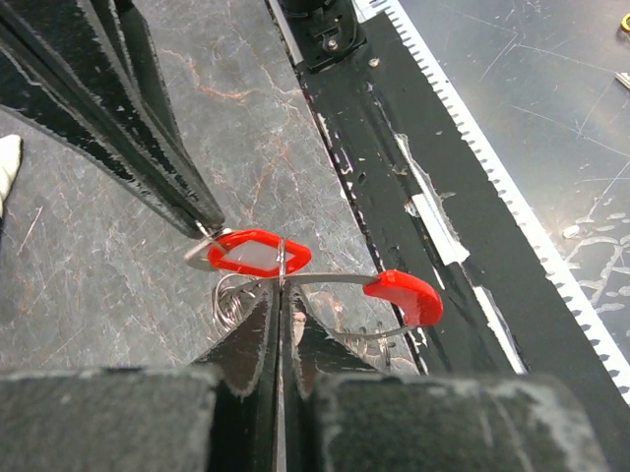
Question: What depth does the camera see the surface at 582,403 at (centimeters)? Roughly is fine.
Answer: 30

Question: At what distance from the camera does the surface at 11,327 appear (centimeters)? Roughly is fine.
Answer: 47

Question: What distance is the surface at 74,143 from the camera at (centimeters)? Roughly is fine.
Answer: 10

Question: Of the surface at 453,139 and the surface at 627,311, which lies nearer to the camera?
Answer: surface at 627,311

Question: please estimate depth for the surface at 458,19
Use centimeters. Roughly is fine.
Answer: 44

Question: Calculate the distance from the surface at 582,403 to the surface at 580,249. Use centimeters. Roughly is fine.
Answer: 11

